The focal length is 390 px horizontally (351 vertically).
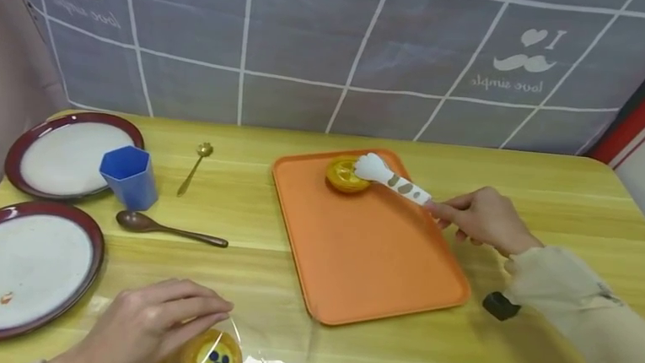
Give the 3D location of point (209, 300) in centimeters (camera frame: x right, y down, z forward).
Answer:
(-10.3, 12.0, 34.8)

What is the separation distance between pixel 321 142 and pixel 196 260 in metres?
0.315

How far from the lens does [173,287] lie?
33.9 cm

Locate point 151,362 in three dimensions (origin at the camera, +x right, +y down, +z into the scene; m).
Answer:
(-0.141, 0.166, 0.310)

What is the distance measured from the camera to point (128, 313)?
30.0 centimetres

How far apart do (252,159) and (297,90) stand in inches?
5.60

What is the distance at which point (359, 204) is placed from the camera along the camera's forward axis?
23.75 inches

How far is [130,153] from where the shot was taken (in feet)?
1.633

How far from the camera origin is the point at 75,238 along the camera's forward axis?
1.608ft

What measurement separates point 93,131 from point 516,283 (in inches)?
24.28

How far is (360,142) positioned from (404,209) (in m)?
0.166

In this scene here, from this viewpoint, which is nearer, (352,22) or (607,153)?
(352,22)

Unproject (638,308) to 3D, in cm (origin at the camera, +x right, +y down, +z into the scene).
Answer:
(39.3, 17.7, 54.1)

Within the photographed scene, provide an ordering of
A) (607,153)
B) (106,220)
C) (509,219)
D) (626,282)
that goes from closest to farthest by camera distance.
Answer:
(509,219) < (106,220) < (626,282) < (607,153)

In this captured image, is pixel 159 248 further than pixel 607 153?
No

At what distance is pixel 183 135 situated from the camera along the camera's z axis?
0.661m

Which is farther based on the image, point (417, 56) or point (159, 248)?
point (417, 56)

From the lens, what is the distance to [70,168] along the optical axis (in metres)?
0.551

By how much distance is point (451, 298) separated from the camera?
1.712 feet

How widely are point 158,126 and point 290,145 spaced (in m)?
0.236

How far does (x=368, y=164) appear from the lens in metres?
0.601

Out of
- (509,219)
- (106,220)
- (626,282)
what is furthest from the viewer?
(626,282)

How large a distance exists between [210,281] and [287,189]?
0.641 ft
